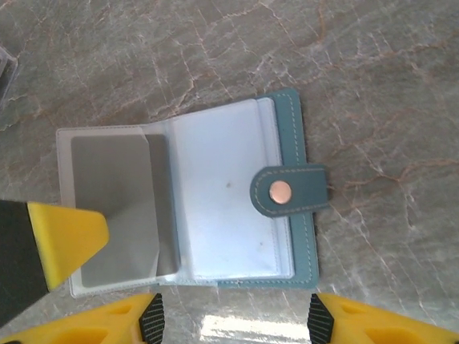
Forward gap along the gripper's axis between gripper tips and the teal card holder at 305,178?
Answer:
7.1cm.
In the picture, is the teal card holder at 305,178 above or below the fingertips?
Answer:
Above.
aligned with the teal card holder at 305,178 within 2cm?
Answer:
No.
